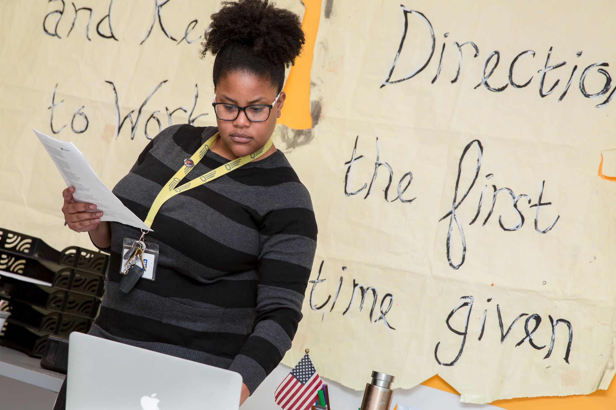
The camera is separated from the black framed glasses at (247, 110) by 184 cm.
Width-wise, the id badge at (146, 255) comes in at 10 cm.
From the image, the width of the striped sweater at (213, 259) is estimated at 53 cm.
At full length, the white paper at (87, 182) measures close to 32 cm.
